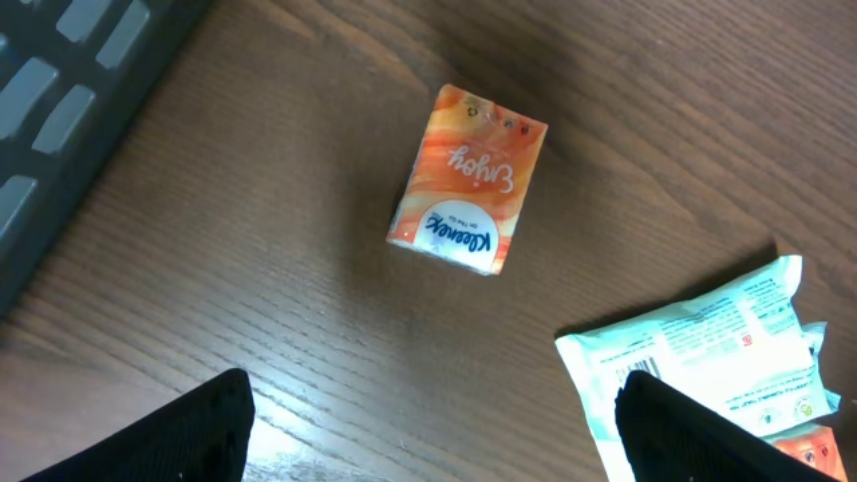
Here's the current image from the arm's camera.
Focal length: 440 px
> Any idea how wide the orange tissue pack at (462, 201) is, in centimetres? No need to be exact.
5 centimetres
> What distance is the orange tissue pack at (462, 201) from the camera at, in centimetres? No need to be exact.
It's about 19 centimetres away.
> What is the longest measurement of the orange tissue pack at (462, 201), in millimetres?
About 73 millimetres.
